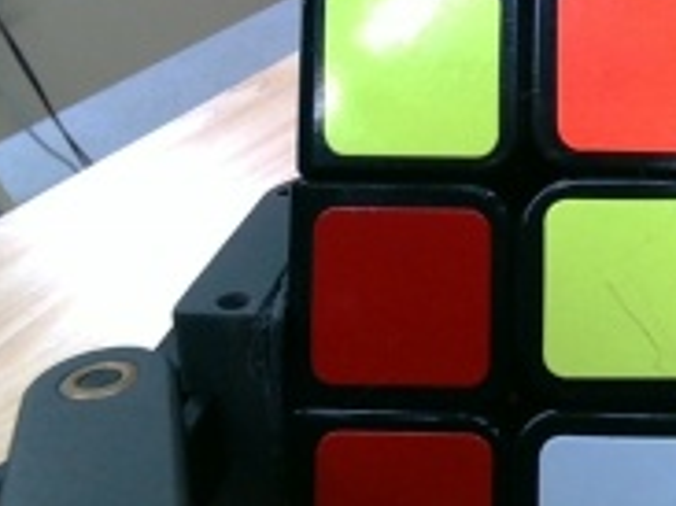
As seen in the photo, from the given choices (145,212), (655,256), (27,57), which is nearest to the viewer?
(655,256)

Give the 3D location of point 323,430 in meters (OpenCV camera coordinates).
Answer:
(-0.001, 0.016, 0.076)

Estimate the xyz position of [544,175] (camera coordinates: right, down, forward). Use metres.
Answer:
(0.020, -0.007, 0.074)

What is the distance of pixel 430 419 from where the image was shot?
0.242ft

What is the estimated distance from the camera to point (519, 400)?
0.073 metres

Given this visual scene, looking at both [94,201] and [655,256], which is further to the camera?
[94,201]

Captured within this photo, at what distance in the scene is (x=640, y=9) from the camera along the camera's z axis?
69mm

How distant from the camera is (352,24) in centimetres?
7.7

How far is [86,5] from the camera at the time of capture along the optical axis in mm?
1548

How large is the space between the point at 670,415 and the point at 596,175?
2.3 cm

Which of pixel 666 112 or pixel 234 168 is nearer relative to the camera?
pixel 666 112

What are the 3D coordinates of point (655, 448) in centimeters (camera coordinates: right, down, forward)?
(2.8, 1.8, 6.8)

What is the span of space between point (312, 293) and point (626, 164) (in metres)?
0.032

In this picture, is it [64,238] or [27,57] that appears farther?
[27,57]

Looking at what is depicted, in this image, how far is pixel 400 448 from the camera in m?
0.074

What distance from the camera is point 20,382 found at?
13.67 inches

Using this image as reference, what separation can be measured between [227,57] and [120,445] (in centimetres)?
217.1

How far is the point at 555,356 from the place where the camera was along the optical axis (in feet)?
0.235

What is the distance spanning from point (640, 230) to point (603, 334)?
0.010 meters

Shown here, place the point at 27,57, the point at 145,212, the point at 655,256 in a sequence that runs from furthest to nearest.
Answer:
the point at 27,57, the point at 145,212, the point at 655,256

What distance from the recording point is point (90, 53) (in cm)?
157.9

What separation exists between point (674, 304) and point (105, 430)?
4.9cm

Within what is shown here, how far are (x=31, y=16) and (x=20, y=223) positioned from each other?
1.173 m
